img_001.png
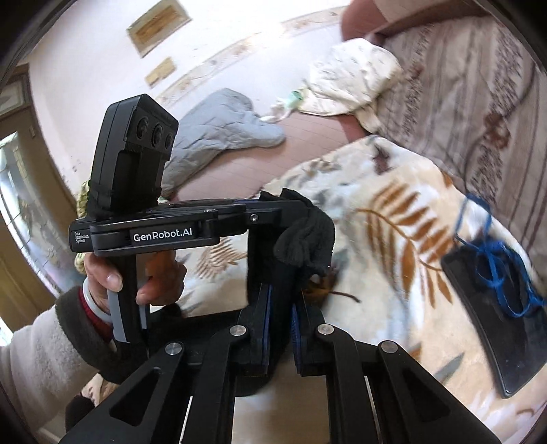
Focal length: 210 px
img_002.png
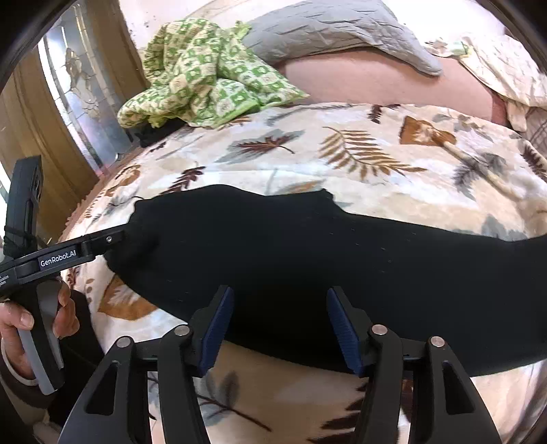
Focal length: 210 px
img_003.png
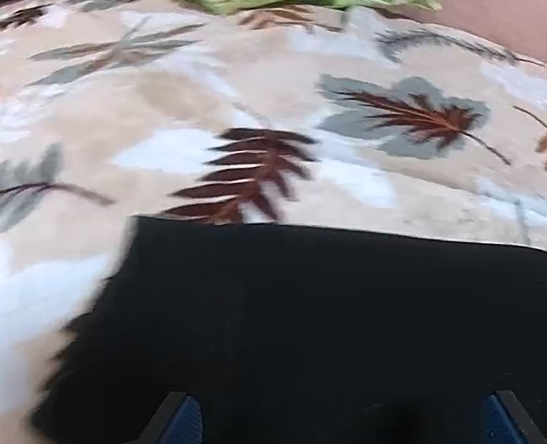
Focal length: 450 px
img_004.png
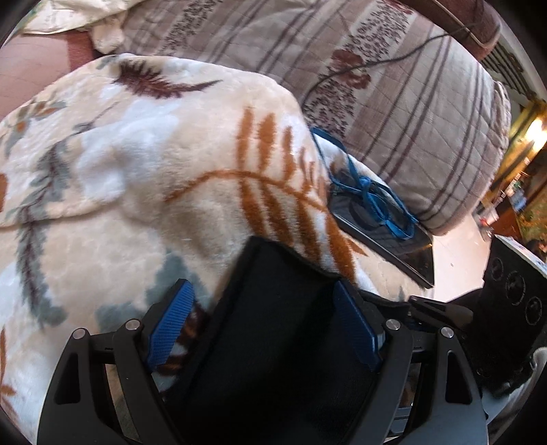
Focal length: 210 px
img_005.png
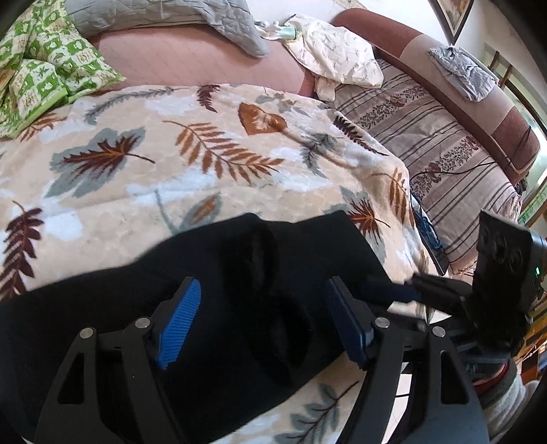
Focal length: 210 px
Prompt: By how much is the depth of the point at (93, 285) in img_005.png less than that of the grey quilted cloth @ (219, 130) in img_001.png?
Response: 47.2 centimetres

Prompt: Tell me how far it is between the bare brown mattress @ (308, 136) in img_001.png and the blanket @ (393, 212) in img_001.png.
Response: Roughly 48.9 centimetres

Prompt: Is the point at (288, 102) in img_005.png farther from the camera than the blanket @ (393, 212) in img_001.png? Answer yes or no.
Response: Yes

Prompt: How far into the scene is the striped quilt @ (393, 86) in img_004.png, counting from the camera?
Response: Roughly 17.2 centimetres

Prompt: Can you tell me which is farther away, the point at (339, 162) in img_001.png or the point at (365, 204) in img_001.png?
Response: The point at (339, 162) in img_001.png

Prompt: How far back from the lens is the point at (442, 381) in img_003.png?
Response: Roughly 14.1 centimetres

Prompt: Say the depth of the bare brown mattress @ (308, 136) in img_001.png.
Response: Roughly 59.5 centimetres

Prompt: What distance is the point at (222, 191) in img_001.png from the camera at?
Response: Roughly 69.5 centimetres

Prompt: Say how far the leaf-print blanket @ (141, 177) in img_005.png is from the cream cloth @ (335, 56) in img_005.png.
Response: Roughly 70.3 centimetres

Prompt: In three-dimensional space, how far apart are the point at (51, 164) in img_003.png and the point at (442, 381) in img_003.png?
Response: Roughly 22.0 centimetres

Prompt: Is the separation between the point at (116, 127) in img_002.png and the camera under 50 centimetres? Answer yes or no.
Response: No

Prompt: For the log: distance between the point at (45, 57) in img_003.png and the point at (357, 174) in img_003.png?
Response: Roughly 29.3 centimetres

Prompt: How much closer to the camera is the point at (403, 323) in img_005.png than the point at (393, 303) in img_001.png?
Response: 5.4 centimetres

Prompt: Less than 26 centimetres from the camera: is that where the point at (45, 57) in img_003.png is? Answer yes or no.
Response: No

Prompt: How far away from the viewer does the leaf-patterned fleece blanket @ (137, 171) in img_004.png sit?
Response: Roughly 10.1 centimetres

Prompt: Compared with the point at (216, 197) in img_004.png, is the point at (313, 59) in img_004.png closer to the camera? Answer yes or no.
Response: No

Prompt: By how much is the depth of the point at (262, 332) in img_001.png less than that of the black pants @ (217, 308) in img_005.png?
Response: 5.0 centimetres

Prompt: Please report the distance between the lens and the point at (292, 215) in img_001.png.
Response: Roughly 14.3 centimetres

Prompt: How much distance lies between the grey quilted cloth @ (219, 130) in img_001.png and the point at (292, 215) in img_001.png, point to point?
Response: Roughly 56.1 centimetres

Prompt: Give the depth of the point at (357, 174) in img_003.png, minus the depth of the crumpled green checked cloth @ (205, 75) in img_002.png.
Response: -14.9 centimetres

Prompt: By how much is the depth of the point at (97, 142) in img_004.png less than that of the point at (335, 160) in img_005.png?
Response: 29.7 centimetres

